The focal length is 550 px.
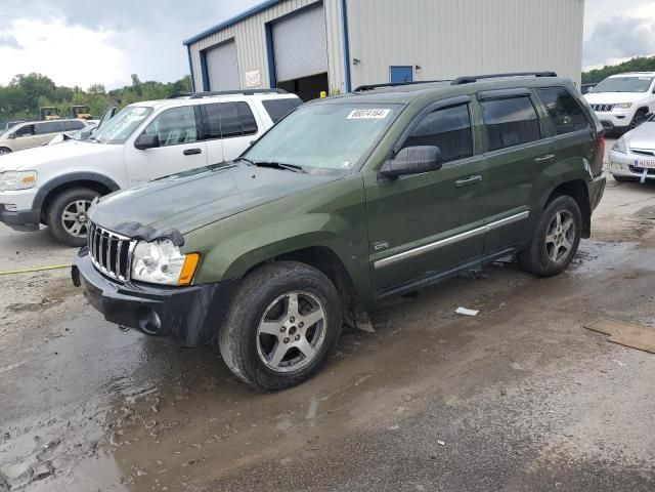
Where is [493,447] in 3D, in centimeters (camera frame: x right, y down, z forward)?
(85, 102, 279)

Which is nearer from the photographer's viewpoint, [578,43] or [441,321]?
[441,321]

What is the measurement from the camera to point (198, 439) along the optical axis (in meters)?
3.03

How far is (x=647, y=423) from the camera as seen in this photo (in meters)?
2.91

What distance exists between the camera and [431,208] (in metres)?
3.98

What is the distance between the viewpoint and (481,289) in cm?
507

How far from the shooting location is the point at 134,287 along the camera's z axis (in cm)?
314

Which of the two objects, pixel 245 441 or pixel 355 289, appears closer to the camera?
pixel 245 441

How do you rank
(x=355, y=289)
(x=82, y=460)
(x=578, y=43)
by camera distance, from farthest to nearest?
(x=578, y=43)
(x=355, y=289)
(x=82, y=460)

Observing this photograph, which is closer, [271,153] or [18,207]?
[271,153]

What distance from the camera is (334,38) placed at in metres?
15.8

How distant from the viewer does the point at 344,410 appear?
3.21m

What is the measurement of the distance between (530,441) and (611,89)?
17.5 meters

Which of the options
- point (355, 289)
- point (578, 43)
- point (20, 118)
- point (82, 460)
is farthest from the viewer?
point (20, 118)

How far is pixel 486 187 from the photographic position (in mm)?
4332

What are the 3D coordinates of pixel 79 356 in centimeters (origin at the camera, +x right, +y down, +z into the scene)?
(-187, 83, 414)

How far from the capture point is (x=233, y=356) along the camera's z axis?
3.18 m

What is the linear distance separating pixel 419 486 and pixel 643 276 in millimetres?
3759

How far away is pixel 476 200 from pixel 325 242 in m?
1.48

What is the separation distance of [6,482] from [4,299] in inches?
124

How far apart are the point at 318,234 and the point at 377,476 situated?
56.1 inches

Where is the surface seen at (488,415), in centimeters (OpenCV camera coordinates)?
(90, 95, 307)

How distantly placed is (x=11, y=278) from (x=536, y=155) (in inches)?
219
